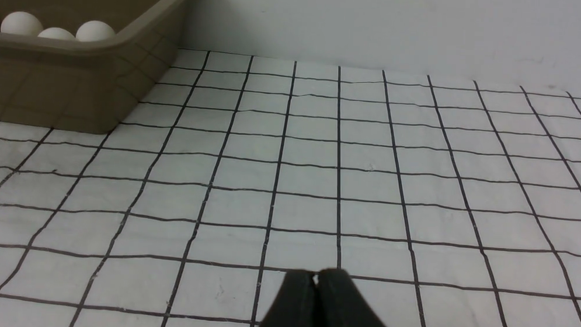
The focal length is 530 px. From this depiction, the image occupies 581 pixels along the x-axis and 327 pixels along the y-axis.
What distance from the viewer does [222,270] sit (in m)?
0.32

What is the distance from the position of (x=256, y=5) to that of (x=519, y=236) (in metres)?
0.35

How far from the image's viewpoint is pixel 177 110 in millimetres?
484

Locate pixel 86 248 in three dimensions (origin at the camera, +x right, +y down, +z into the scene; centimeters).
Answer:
(-12.7, 5.3, 33.3)

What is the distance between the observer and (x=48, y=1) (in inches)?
22.35

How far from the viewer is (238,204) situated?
1.234ft

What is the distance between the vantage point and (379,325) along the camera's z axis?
89 mm

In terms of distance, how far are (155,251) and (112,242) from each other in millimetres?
29

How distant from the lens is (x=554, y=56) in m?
0.54

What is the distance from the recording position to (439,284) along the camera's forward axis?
1.062 ft

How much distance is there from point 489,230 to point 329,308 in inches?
11.94

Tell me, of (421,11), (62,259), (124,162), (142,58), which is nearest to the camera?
(62,259)

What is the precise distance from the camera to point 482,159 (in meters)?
0.45

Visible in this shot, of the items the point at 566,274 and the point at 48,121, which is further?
the point at 48,121

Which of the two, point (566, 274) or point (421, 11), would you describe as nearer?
point (566, 274)

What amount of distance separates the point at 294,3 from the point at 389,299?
351 millimetres

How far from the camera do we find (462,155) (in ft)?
1.47

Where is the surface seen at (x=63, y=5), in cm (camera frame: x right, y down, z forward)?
(-23.9, -16.7, 56.8)

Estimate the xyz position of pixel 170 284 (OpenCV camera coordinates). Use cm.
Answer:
(-7.1, 7.1, 31.3)

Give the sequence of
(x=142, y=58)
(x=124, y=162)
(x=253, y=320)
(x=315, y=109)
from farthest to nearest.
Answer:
(x=315, y=109) > (x=142, y=58) > (x=124, y=162) > (x=253, y=320)

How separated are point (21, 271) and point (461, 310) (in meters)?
0.26

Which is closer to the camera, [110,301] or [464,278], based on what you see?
[110,301]

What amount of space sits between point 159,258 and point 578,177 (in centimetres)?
33.4
